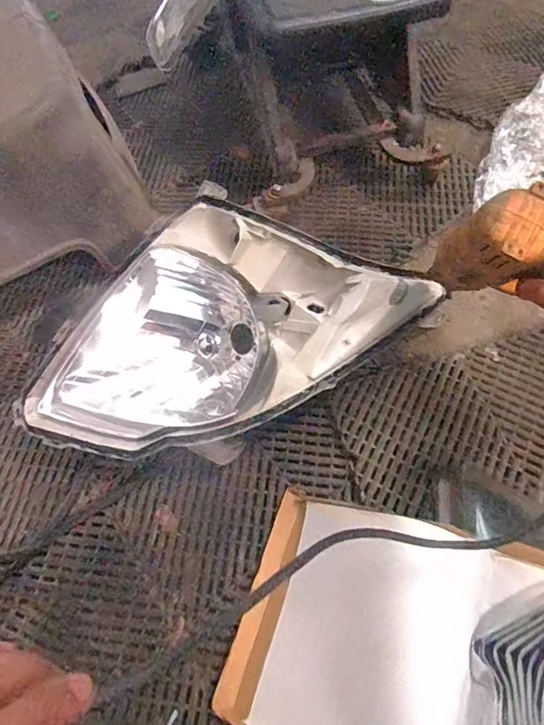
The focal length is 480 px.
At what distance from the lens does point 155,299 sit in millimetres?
720

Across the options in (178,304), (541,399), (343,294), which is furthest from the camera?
(178,304)

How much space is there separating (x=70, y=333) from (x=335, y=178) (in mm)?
500

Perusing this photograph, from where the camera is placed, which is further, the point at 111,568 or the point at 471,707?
the point at 111,568

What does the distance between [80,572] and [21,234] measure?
0.44 meters

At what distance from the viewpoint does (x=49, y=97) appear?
53.4 cm

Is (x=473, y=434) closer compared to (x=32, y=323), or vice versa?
(x=473, y=434)

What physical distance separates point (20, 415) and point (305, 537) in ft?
1.23

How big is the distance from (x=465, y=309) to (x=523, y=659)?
17.18 inches

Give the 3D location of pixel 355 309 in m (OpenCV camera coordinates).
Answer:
(0.102, -0.067, 0.574)

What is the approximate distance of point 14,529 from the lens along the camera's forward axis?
0.66 metres

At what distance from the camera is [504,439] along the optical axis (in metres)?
0.62

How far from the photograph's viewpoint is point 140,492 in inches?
25.73

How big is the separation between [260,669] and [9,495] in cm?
38.4

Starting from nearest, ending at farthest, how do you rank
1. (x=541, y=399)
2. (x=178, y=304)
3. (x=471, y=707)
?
1. (x=471, y=707)
2. (x=541, y=399)
3. (x=178, y=304)

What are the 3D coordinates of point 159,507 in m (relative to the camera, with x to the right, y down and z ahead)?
(-0.143, 0.180, 0.647)

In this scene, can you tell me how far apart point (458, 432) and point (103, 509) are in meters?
0.47

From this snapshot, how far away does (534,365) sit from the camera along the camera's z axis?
2.173 feet

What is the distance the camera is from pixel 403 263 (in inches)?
29.19

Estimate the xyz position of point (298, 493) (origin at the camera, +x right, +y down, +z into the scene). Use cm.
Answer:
(3.3, 15.6, 61.8)

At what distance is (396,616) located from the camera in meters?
0.47

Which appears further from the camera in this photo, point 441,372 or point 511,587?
point 441,372

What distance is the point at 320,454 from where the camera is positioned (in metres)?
0.65
